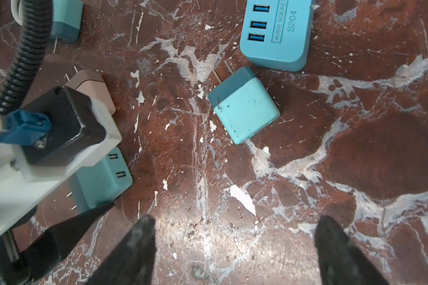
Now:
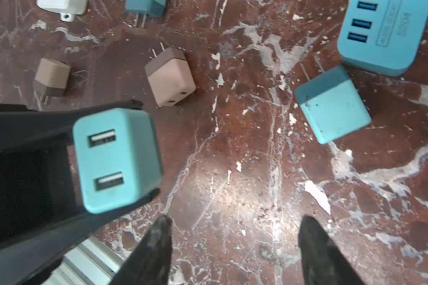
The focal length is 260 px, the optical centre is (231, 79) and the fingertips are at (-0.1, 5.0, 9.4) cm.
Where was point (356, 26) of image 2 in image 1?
[254, 28]
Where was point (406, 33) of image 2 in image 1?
[294, 28]
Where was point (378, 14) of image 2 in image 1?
[271, 14]
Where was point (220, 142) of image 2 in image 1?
[144, 163]
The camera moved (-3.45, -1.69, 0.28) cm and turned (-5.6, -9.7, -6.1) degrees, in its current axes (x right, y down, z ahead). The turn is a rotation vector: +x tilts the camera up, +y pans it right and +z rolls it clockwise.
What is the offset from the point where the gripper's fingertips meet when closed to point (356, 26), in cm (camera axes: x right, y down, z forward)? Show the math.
Match in image 1: (254, 28)
Lens distortion: small
Corrected for the turn = (254, 28) rotated by (5.6, 9.7, 6.1) degrees = (308, 4)
Disparity in x = 308 − 356 = -48 px
Pixels from centre = 308 − 231 = 77 px
Depth = (focal length × move right − pixels from centre × move ahead) / disparity = (260 × (-3.45) − 77 × 0.28) / (-48) = (-897 − 21.56) / (-48) = -918.56 / (-48) = 19.1 cm
Right of the camera ≈ 9.2 cm
Down from the camera ≈ -3.6 cm
Offset = (right, down, depth) − fingertips = (9.2, -3.6, 19.1) − (-0.1, 5.0, 9.4) = (9.3, -8.6, 9.7) cm
Between the fingers? no
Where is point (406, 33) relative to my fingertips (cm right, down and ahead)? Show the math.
Match in image 1: (294, 28)
Lens distortion: small
Corrected for the turn = (294, 28) rotated by (5.6, 9.7, 6.1) degrees = (352, 7)
Disparity in x = 352 − 406 = -54 px
Pixels from centre = 352 − 231 = 121 px
Depth = (focal length × move right − pixels from centre × move ahead) / disparity = (260 × (-3.45) − 121 × 0.28) / (-54) = (-897 − 33.88) / (-54) = -930.88 / (-54) = 17.2 cm
Right of the camera = (x − centre x) × depth / focal length = (406 − 231) × 17.2 / 260 = 11.6 cm
Down from the camera = (y − centre y) × depth / focal length = (33 − 79) × 17.2 / 260 = -3.0 cm
Offset = (right, down, depth) − fingertips = (11.6, -3.0, 17.2) − (-0.1, 5.0, 9.4) = (11.7, -8.0, 7.8) cm
Between the fingers? no
